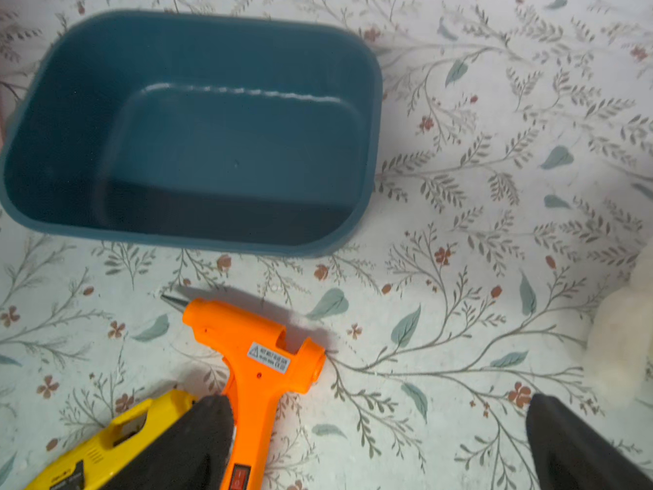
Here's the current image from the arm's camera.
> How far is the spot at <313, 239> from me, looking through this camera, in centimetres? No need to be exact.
roughly 27 centimetres
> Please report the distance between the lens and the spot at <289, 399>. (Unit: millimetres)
roughly 247 millimetres
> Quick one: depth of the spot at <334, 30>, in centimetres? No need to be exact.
roughly 24 centimetres
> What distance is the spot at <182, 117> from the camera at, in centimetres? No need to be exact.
roughly 32 centimetres
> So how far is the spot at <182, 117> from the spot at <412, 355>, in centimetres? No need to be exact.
roughly 28 centimetres
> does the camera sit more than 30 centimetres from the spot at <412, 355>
no
